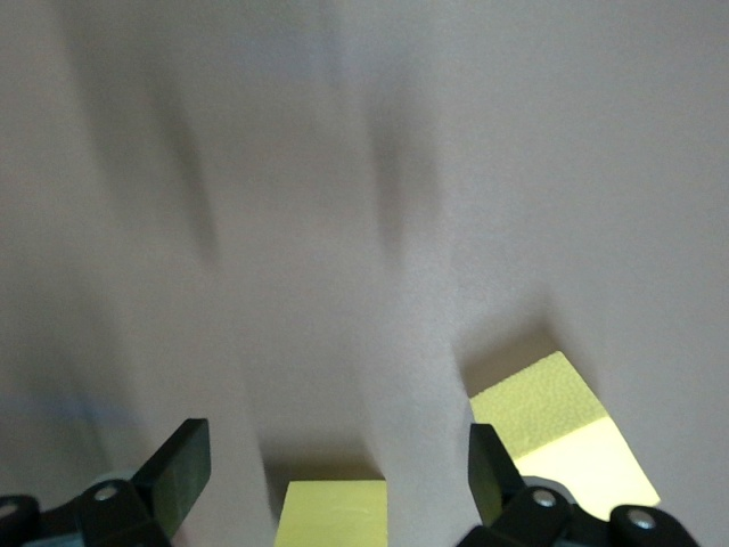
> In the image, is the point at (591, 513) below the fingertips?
yes
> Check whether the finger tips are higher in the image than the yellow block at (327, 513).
yes
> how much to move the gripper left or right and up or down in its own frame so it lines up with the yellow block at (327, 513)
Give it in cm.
left 1.4 and down 8.7
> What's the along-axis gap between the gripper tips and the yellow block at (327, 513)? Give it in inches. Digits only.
3.6
